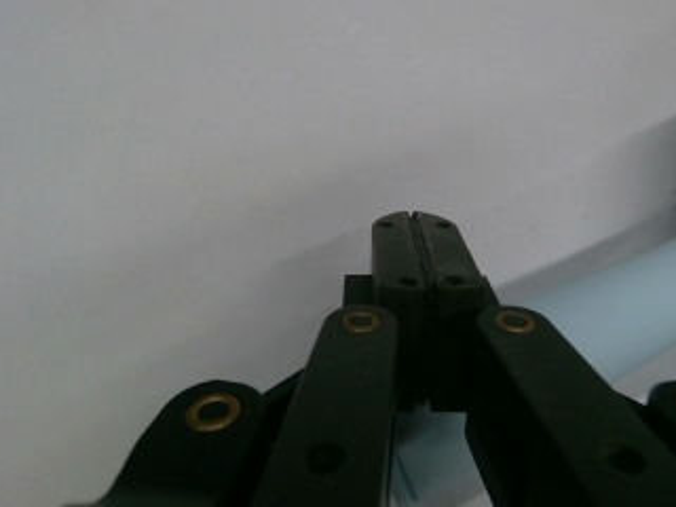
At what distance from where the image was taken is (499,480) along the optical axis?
2.67 inches

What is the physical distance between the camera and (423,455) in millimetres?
89

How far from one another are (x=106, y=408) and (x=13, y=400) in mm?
22

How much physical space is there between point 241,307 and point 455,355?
64 mm

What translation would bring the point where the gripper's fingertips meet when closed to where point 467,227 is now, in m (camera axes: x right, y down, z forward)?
(0.018, -0.010, 0.022)

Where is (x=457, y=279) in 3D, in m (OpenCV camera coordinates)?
(0.022, 0.005, 0.082)

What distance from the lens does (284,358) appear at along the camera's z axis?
120 millimetres

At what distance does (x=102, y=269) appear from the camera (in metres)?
0.13

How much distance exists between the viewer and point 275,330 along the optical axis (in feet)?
0.40

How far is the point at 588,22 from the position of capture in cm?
16.0

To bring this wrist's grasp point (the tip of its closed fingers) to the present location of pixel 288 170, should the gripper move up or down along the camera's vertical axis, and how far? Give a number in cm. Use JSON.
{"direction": "up", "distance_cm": 2.7}

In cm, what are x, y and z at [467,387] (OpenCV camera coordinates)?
(2.3, 2.4, 7.9)

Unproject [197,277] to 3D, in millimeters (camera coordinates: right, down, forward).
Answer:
(-37, 7, 127)

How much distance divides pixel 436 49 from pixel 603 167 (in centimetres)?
6.8

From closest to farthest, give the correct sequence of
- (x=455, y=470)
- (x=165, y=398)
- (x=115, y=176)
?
(x=455, y=470) < (x=165, y=398) < (x=115, y=176)

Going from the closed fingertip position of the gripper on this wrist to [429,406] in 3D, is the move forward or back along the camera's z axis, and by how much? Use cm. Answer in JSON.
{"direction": "back", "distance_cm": 2.2}

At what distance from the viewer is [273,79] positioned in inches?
5.87

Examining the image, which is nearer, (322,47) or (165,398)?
(165,398)

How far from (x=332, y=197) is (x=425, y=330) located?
0.06 meters

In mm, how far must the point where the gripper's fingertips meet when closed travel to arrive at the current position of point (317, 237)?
34

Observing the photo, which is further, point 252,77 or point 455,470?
point 252,77

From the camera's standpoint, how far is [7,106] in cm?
14.4

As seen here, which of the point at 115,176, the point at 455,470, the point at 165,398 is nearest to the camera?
the point at 455,470

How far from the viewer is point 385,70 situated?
0.15 m

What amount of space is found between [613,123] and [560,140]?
0.02m

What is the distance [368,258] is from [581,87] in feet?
0.32
